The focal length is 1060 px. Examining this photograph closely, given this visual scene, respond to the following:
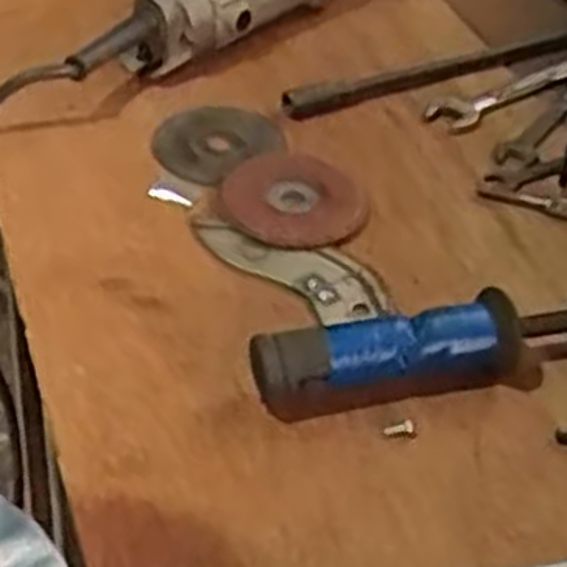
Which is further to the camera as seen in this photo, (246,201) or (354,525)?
(246,201)

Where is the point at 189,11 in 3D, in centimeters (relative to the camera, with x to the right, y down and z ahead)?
(-6.6, -18.9, 73.9)

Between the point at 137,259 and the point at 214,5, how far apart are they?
224mm

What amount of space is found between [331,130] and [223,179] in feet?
0.307

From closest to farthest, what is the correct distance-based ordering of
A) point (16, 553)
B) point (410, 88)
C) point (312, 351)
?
point (16, 553), point (312, 351), point (410, 88)

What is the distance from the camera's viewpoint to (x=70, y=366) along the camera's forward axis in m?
0.549

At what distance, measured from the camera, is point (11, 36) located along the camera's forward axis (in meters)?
0.782

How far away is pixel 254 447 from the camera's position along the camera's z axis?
20.41 inches

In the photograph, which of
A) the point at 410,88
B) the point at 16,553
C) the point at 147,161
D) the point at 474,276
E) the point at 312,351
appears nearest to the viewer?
the point at 16,553

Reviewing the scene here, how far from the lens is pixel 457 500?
0.501m

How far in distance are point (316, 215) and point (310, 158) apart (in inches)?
2.36

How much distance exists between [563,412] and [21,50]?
1.515ft

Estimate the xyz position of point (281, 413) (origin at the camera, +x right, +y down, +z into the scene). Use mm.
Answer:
(-1, 65, 528)

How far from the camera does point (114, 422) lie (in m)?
0.520

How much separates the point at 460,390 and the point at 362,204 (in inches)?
6.11

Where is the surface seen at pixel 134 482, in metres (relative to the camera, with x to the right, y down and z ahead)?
(-0.070, 0.094, 0.496)

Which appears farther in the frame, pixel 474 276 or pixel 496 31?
pixel 496 31

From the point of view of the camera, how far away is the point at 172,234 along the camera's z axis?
63.6cm

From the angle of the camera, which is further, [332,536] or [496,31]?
[496,31]

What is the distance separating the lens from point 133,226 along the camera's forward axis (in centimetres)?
63.8

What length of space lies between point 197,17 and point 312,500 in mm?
386

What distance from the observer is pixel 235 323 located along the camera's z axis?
0.577 metres

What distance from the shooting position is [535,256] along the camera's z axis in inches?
24.95
